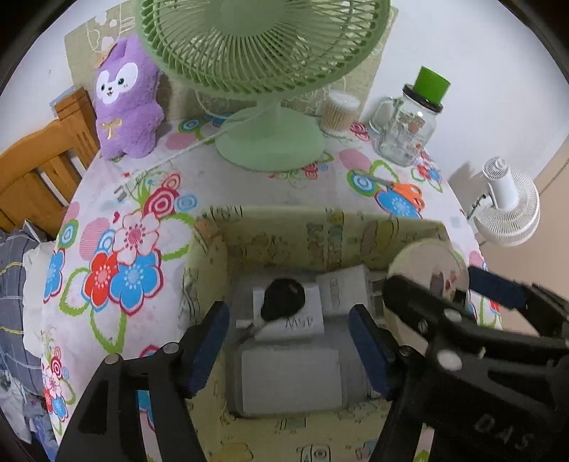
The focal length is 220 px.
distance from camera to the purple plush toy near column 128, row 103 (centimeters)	20
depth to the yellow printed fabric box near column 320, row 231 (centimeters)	15
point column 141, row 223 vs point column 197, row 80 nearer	point column 197, row 80
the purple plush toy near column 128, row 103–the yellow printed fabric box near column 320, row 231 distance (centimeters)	33
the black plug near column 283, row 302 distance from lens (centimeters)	17
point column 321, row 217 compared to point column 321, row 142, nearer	point column 321, row 217
